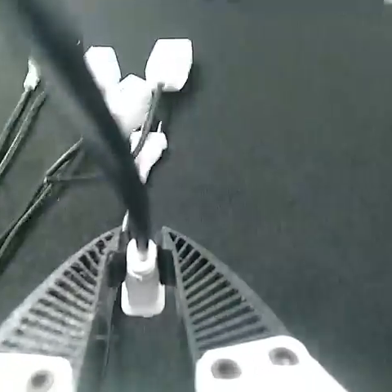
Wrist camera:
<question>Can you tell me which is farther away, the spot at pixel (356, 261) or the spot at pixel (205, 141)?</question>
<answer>spot at pixel (205, 141)</answer>
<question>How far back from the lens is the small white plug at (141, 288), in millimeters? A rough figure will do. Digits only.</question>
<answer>123</answer>
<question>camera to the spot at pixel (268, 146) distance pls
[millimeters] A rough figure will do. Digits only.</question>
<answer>252</answer>
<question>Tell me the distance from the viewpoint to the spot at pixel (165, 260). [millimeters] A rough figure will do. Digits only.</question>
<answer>119</answer>
